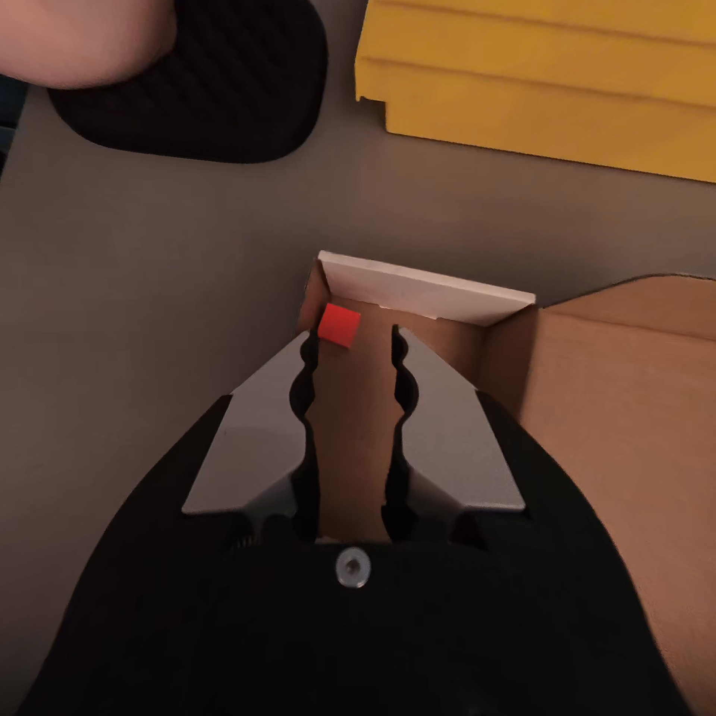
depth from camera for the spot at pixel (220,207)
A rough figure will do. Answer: about 20 cm
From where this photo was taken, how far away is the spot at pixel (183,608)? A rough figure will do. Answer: about 5 cm
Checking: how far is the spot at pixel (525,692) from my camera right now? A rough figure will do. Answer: about 4 cm
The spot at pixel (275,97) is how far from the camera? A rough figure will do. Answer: about 19 cm
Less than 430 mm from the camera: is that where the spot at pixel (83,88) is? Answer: yep
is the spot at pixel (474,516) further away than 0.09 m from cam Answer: nope
